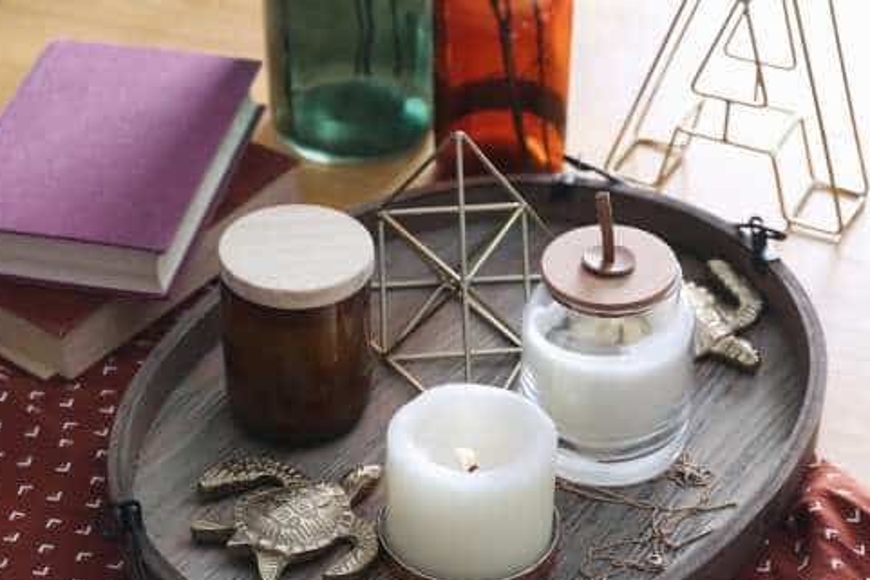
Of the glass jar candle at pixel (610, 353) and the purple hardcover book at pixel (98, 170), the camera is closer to the glass jar candle.
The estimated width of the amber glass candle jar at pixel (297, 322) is 7.5 cm.
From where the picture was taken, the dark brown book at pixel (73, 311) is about 136.6 cm away.
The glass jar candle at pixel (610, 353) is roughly 8.5 cm across.
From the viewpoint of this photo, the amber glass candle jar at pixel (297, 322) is 124.3 cm away.
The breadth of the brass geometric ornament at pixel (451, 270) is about 9.0 cm.
